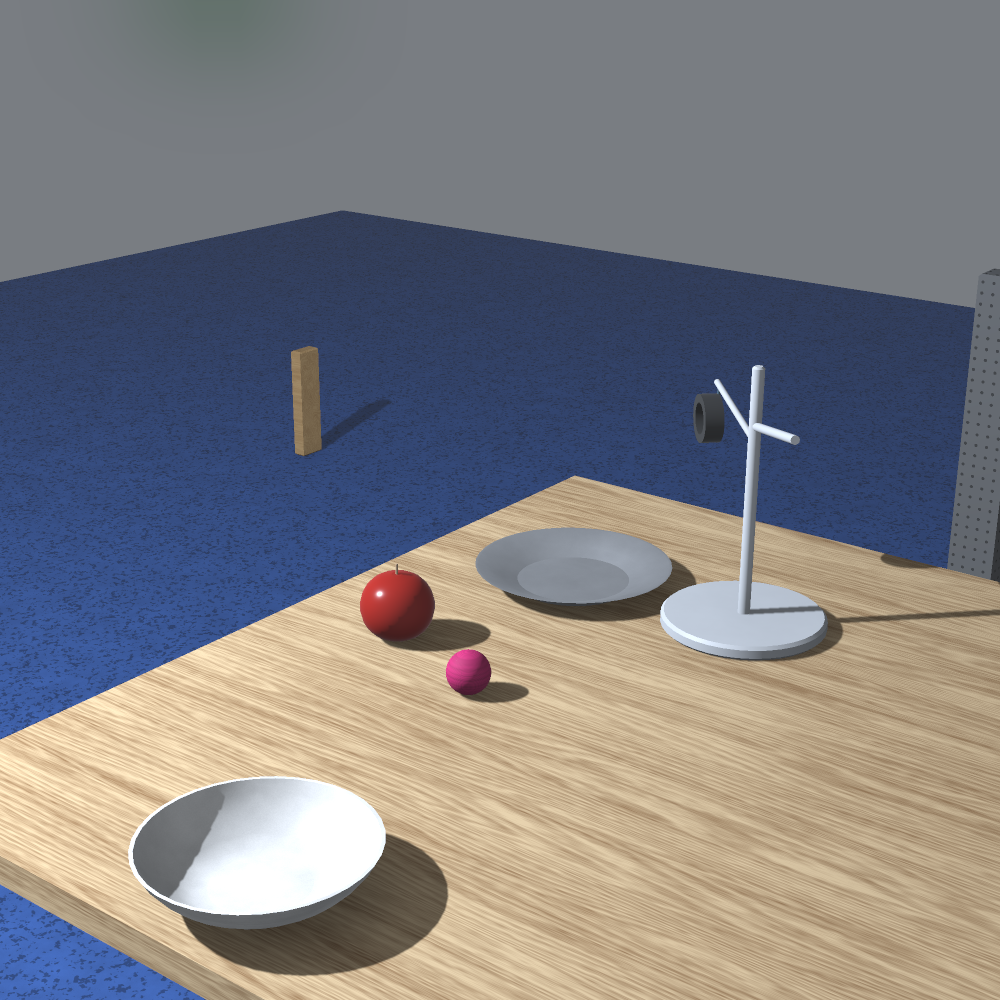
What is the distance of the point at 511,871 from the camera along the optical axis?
1.175m

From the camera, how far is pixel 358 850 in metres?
1.164

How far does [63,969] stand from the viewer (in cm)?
227.2

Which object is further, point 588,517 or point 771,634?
point 588,517

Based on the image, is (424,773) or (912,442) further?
(912,442)

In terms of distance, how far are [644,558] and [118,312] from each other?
4436 mm

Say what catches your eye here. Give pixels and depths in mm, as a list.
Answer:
- ball (468, 672): 1410 mm
- bowl (257, 851): 1190 mm

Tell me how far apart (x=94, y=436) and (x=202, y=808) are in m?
3.429

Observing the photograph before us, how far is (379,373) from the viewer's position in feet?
16.683

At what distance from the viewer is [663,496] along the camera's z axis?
4.062 m

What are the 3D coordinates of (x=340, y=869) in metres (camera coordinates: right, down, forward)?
(-0.113, 0.262, 1.160)

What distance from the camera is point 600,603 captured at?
161.3 centimetres

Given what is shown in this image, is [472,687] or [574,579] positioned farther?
[574,579]

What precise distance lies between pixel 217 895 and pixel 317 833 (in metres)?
0.091

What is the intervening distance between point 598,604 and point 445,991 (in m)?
0.621

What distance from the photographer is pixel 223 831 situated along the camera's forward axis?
3.930 ft

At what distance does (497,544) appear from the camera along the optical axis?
1711 millimetres

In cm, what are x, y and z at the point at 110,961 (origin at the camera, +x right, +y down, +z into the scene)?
(-54.4, 64.5, 229.0)
